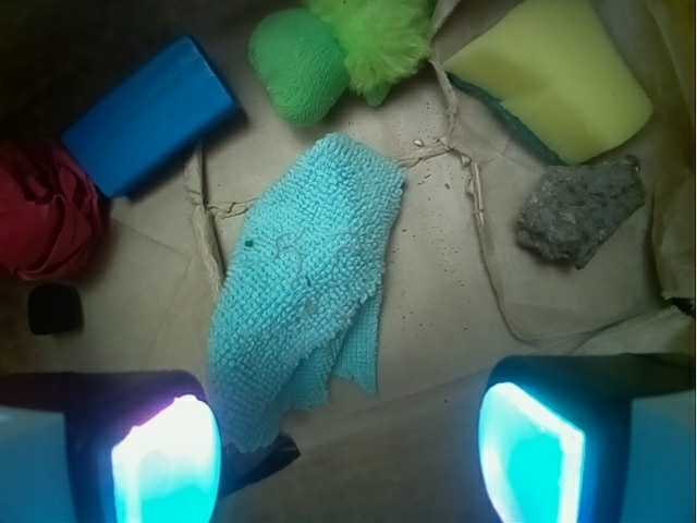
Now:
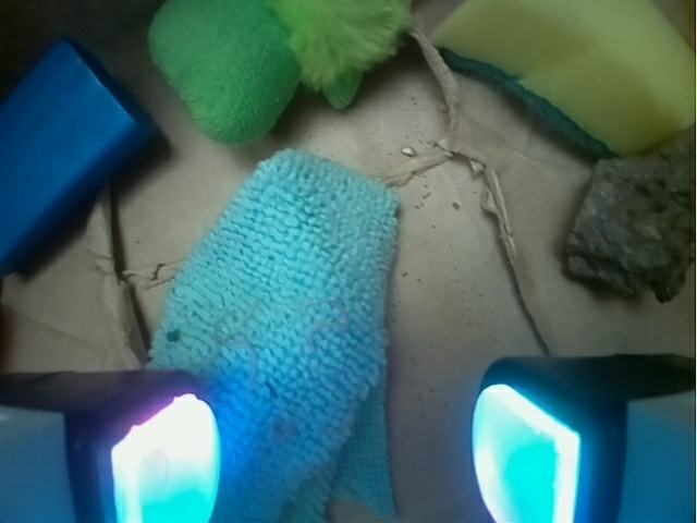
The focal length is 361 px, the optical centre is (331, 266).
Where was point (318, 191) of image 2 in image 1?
[352, 163]
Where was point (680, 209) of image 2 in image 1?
[595, 205]
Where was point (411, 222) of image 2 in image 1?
[413, 194]
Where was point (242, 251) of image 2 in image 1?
[298, 196]
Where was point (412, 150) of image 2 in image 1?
[421, 142]
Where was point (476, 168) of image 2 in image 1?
[464, 160]
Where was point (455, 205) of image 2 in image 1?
[447, 185]
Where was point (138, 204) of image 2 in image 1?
[221, 158]
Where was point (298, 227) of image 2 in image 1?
[337, 185]
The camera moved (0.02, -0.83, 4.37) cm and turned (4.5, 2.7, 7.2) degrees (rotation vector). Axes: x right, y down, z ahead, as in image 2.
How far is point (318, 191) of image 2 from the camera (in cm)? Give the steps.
In image 1: (352, 163)
Lens distortion: small
Without the rotation = (352, 163) rotated by (-4.5, -2.7, -7.2) degrees = (324, 192)
Parallax in x = 324 − 318 = 6 px, too small to triangulate
Estimated depth ≈ 8.4 cm
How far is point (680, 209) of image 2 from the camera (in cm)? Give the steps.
In image 1: (595, 205)
Lens distortion: too large to triangulate
Estimated depth ≈ 6.9 cm
